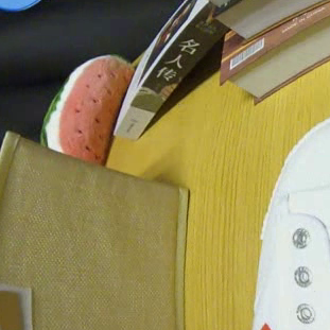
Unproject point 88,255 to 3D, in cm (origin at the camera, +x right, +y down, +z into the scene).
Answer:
(-6.3, 6.9, 25.5)

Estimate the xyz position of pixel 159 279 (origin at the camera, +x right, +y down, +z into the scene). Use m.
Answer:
(-0.010, 0.103, 0.278)

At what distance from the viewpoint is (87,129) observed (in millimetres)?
616

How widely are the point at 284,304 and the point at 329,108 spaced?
0.151 m

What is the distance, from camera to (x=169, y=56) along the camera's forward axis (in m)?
0.363

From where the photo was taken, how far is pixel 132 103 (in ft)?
1.470

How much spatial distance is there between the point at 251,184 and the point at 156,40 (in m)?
0.364

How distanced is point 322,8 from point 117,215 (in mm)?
226

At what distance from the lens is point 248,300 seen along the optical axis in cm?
21.6

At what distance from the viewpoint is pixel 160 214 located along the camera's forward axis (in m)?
0.301

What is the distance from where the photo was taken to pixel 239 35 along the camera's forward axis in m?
0.294

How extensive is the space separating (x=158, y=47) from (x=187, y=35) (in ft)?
0.390

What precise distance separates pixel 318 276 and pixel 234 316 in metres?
0.113

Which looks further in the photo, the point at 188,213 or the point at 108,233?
the point at 188,213

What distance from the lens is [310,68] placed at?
0.812 ft

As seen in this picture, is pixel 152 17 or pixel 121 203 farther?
pixel 152 17

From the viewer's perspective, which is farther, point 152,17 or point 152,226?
point 152,17

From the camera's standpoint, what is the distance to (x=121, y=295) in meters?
0.256

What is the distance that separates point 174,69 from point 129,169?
189 millimetres

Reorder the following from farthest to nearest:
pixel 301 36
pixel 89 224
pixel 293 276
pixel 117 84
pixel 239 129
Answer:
1. pixel 117 84
2. pixel 239 129
3. pixel 89 224
4. pixel 301 36
5. pixel 293 276

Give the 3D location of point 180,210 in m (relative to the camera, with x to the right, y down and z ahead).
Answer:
(0.014, 0.046, 0.315)

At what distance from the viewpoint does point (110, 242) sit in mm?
268

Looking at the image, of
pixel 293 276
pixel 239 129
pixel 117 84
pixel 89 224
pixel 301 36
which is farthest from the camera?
pixel 117 84
